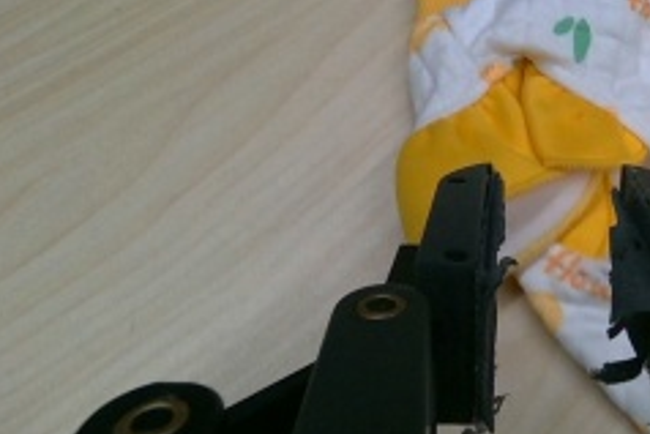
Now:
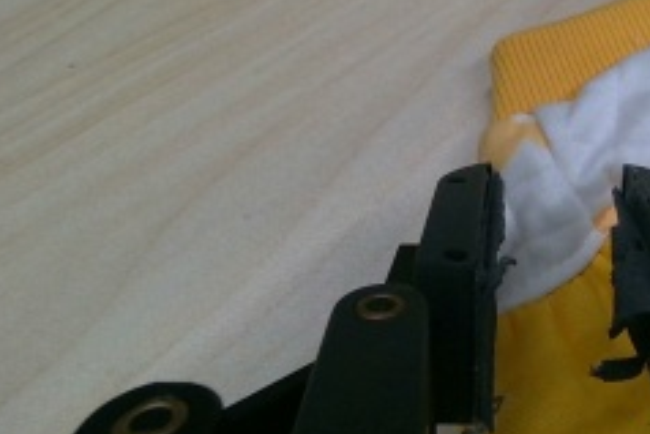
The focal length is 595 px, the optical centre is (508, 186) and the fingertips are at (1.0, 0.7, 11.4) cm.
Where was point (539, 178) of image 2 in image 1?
[444, 51]
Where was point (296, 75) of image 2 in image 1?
[280, 9]
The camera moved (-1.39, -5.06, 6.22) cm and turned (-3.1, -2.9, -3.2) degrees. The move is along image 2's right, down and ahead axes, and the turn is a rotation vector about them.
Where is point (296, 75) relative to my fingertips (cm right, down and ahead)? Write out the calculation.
In image 1: (280, 9)
Lens distortion: small
With the camera's turn undone = (280, 9) rotated by (3.1, 2.9, 3.2) degrees = (321, -35)
Disparity in y = -35 - 75 = -110 px
Pixels from centre = -35 - 186 = -221 px
Depth = (focal length · move down - pixels from centre · move ahead) / disparity = (595 · (-5.06) - (-221) · 6.22) / (-110) = (-3010.7 - (-1374.62)) / (-110) = -1636.08 / (-110) = 14.9 cm
Right of the camera = (x - centre x) · depth / focal length = (296 - 508) · 14.9 / 595 = -5.3 cm
Down from the camera = (y - centre y) · depth / focal length = (75 - 186) · 14.9 / 595 = -2.8 cm
From the fingertips = (right, down, depth) - fingertips = (-5.3, -2.8, 14.9) - (1.0, 0.7, 11.4) = (-6.3, -3.5, 3.5) cm
Is that point where the fingertips would close? no
